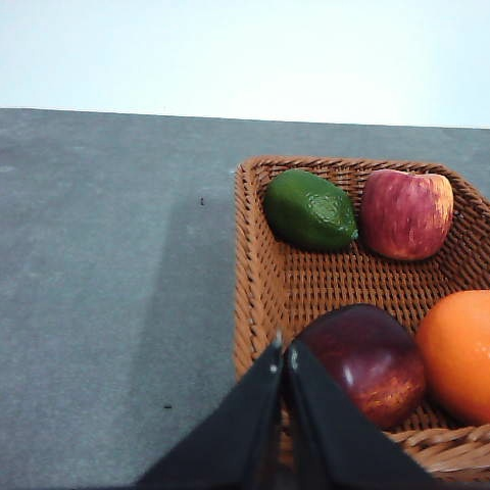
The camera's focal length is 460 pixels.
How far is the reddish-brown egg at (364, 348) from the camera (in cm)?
20.8
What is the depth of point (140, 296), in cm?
33.6
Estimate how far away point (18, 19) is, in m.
0.611
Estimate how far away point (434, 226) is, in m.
0.342
